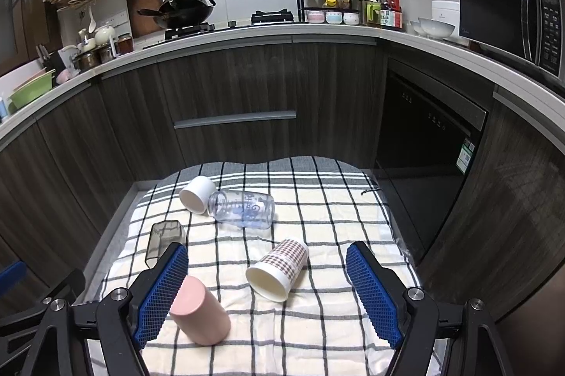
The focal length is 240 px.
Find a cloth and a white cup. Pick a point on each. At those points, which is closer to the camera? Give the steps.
Cloth: pixel (309, 357), depth: about 26.4 cm
White cup: pixel (273, 276), depth: about 30.9 cm
Depths: 26.4 < 30.9
Closer to the camera: cloth
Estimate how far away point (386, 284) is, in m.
0.078
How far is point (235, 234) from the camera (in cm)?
46.0
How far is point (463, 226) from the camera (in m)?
0.455
